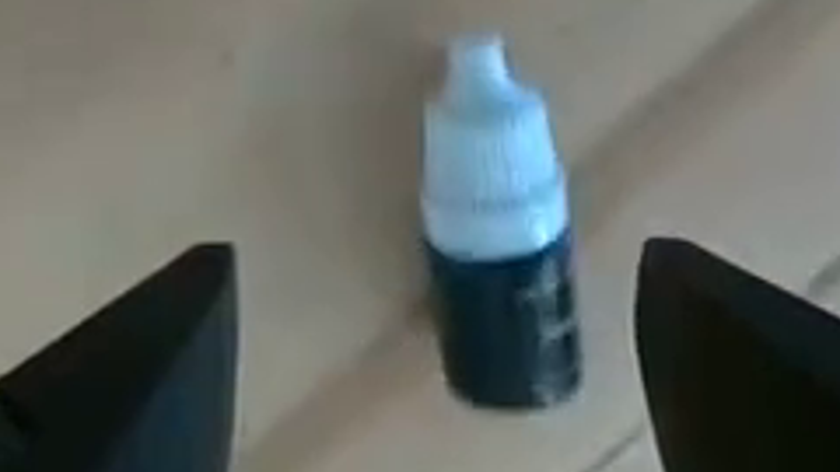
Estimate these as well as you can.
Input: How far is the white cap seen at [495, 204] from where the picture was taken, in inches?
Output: 5.4
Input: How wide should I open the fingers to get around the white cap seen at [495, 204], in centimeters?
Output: 1.6
